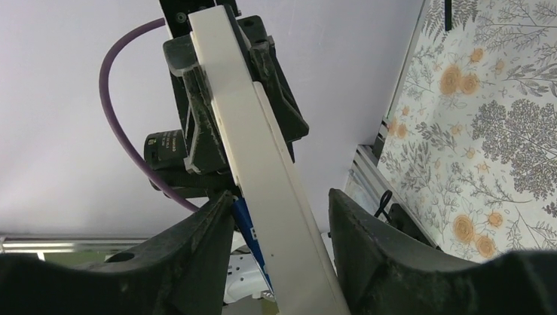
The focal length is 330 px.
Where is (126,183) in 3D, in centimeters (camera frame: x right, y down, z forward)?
(-34.6, 5.9, 74.6)

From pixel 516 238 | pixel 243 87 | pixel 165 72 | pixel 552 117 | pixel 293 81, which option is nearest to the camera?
pixel 243 87

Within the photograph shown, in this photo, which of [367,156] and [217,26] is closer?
[217,26]

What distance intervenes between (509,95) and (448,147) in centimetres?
11.9

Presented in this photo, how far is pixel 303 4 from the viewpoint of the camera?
607 millimetres

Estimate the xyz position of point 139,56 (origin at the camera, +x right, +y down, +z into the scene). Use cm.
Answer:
(-26.0, -19.0, 61.1)

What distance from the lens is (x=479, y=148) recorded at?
0.43 meters

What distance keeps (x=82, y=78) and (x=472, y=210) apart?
27.32 inches

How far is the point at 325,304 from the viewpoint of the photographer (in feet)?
0.34

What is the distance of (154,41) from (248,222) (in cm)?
57.5

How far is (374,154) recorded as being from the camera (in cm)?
74.3

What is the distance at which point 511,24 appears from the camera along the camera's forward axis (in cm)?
38.7

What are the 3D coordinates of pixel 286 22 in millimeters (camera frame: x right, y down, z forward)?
(16, -259, 619)

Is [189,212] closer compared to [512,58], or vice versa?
[512,58]

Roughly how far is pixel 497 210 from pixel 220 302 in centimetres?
40.7

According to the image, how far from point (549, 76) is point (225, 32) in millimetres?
369

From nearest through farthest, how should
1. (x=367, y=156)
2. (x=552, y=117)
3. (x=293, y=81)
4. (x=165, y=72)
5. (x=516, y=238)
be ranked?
1. (x=552, y=117)
2. (x=516, y=238)
3. (x=165, y=72)
4. (x=293, y=81)
5. (x=367, y=156)

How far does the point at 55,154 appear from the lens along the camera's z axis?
0.69m

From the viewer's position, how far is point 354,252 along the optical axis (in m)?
0.09

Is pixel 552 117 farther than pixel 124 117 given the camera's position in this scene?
No

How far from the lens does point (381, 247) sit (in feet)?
0.26

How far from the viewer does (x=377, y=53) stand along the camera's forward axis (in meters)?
0.68

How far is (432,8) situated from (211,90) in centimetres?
53.6
